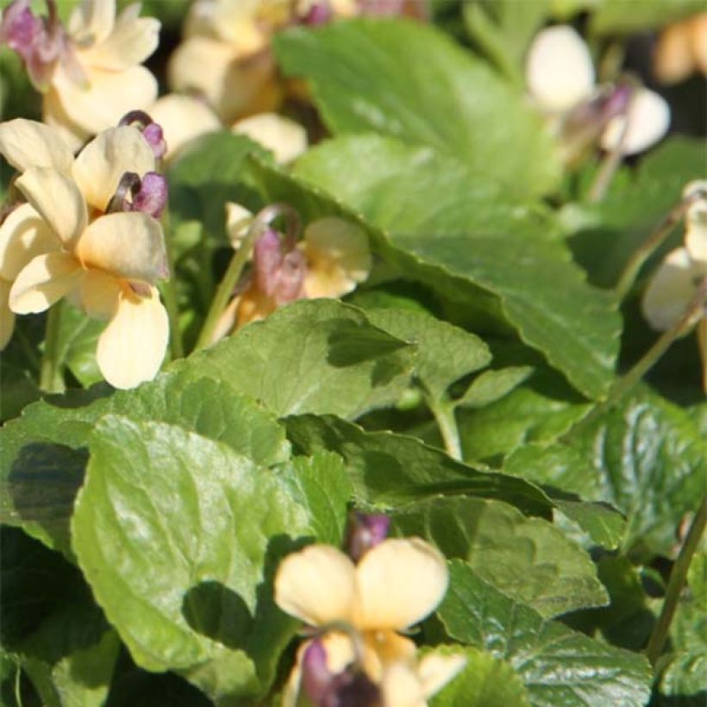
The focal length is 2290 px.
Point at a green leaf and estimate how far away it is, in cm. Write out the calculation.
Pixel: (476, 252)
Edge pixels: (326, 143), (616, 355)
Apparent span = √((616 - 326)² + (355 - 143)²) = 359 px
Real span ≈ 4.6 cm
Depth = focal length × real span / apparent span = 2290 × 4.6 / 359 = 29.3 cm
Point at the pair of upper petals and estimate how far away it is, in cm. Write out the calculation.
Pixel: (363, 584)
Edge pixels: (275, 590), (447, 581)
Apparent span = √((447 - 275)² + (590 - 581)²) = 172 px
Real span ≈ 1.6 cm
Depth = focal length × real span / apparent span = 2290 × 1.6 / 172 = 21.3 cm
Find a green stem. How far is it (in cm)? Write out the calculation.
Pixel: (172, 293)
Edge pixels: (165, 209), (177, 357)
Apparent span = √((177 - 165)² + (357 - 209)²) = 148 px
Real span ≈ 1.6 cm
Depth = focal length × real span / apparent span = 2290 × 1.6 / 148 = 24.8 cm
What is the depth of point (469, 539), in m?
0.236
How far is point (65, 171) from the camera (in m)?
0.232
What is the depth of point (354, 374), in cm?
25.3
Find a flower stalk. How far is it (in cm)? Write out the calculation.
Pixel: (240, 264)
Edge pixels: (194, 348), (285, 203)
Apparent span = √((285 - 194)² + (348 - 203)²) = 171 px
Real span ≈ 1.9 cm
Depth = focal length × real span / apparent span = 2290 × 1.9 / 171 = 25.4 cm
